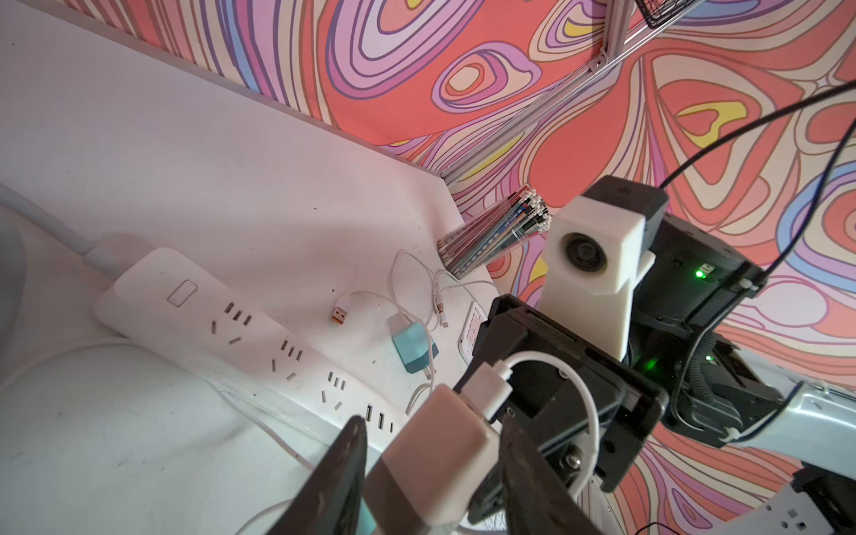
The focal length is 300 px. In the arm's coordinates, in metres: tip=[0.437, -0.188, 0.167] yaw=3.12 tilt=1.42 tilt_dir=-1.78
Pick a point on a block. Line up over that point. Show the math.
Block: pixel (439, 458)
Where the gripper would land: (385, 447)
Offset right in the image ≈ 0.011 m
Offset up in the image ≈ -0.003 m
Image right, in the arm's axes = (cos(yaw), sin(yaw)) = (cos(3.12), sin(3.12)) = (-1.000, 0.022)
Image up, in the arm's axes = (-sin(yaw), cos(yaw)) = (-0.022, -1.000)
Move = offset right · image right + offset up · image up = 0.011 · (-1.000, 0.022) + (-0.003) · (-0.022, -1.000) = (-0.011, 0.003) m
Goal = tip + move = (0.437, -0.188) + (-0.011, 0.003) = (0.426, -0.185) m
Length of the move = √((-0.011)² + 0.003²) = 0.011 m
Lined up to begin with (within 0.02 m)? 0.011 < 0.02, so yes
